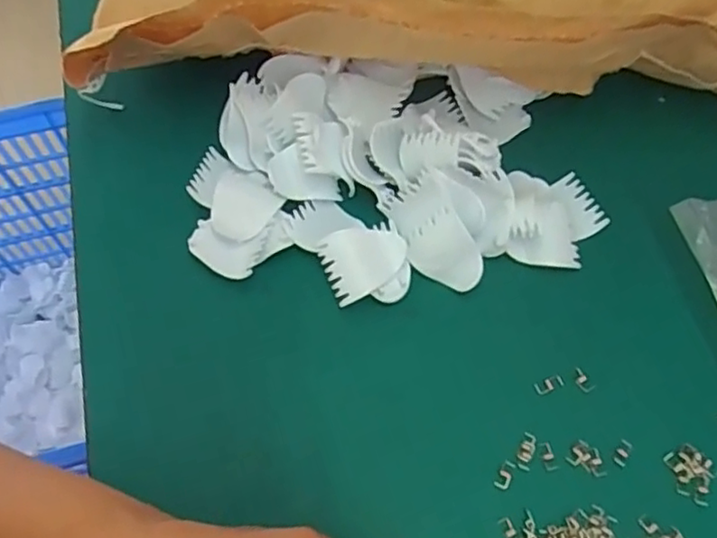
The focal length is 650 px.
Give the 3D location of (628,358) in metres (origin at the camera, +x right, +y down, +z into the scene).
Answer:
(0.148, 0.049, 0.355)

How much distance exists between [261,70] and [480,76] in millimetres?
138

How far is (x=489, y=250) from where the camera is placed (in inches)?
14.57

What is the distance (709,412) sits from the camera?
0.342m

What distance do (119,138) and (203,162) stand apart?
0.186 feet

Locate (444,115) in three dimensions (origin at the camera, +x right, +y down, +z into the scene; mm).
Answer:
(55, -99, 416)

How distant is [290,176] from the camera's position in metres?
0.376

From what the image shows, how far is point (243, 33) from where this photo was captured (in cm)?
36.1

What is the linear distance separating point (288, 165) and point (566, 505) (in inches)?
9.22

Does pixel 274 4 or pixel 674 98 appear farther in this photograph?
pixel 674 98

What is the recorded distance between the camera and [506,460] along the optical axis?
324 mm

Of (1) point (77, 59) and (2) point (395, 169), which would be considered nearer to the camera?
(1) point (77, 59)

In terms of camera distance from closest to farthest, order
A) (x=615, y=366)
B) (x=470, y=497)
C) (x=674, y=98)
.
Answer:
(x=470, y=497), (x=615, y=366), (x=674, y=98)

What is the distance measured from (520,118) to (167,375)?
0.264 m

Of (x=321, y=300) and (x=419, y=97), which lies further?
(x=419, y=97)

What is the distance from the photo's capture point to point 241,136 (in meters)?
0.380

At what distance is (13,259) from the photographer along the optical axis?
3.452ft

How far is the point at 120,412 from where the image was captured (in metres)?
0.334

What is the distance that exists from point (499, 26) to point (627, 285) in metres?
0.166

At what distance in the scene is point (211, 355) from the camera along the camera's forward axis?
345mm

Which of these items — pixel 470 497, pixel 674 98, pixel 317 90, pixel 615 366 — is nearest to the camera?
pixel 470 497

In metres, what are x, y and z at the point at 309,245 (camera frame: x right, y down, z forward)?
(-0.028, -0.013, 0.364)

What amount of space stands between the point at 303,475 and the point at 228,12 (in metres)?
0.246
